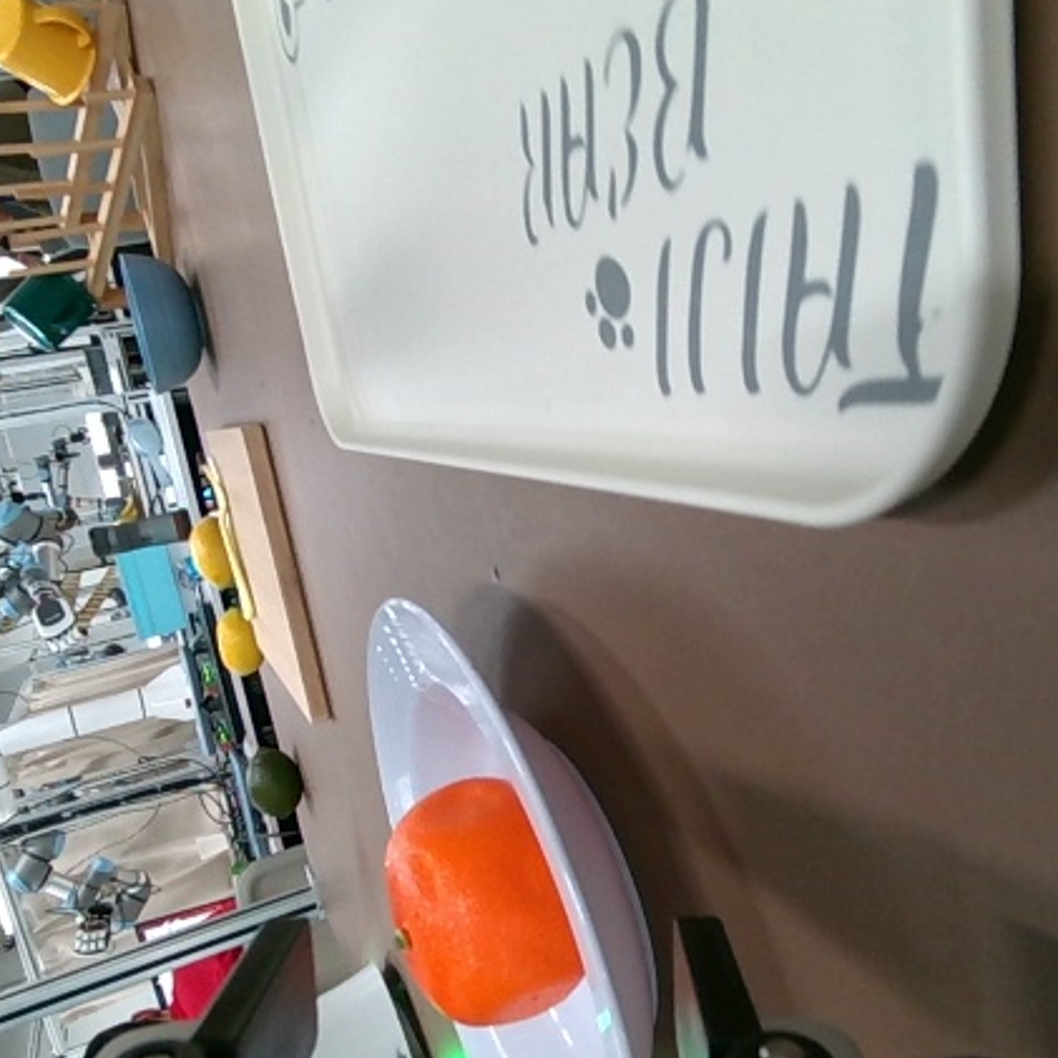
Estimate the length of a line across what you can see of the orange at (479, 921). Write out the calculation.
Physical size ≈ 7.0 cm
Edges: (433, 793), (515, 1020)
Size in the image = √((515 - 433)² + (1020 - 793)²) = 241 px
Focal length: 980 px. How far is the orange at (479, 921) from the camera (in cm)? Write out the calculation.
Distance = focal length × physical size / size in the image = 980 × 7.0 / 241 = 28.5 cm
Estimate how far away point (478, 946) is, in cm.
27.0
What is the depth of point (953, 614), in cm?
14.2
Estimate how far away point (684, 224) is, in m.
0.173
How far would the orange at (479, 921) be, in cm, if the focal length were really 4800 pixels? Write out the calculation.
Distance = focal length × physical size / size in the image = 4800 × 7.0 / 241 = 139.4 cm
